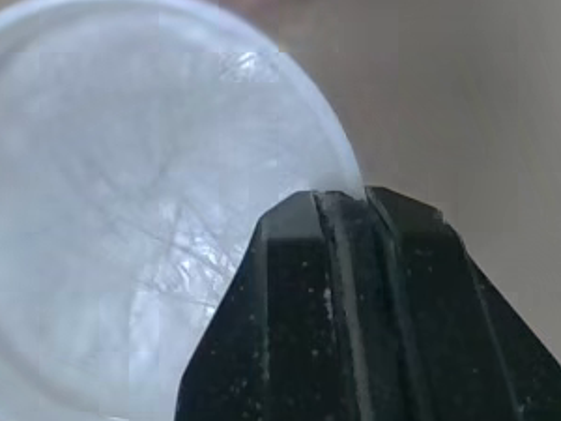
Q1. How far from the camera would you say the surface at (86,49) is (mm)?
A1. 108 mm

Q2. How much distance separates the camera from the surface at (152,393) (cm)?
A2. 11.2 cm

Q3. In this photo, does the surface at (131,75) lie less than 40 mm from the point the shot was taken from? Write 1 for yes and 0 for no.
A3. 0

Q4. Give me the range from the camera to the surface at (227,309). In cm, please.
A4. 7.1 cm

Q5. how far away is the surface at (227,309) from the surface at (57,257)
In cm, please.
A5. 5.1 cm

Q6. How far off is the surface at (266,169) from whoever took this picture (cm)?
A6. 11.0 cm

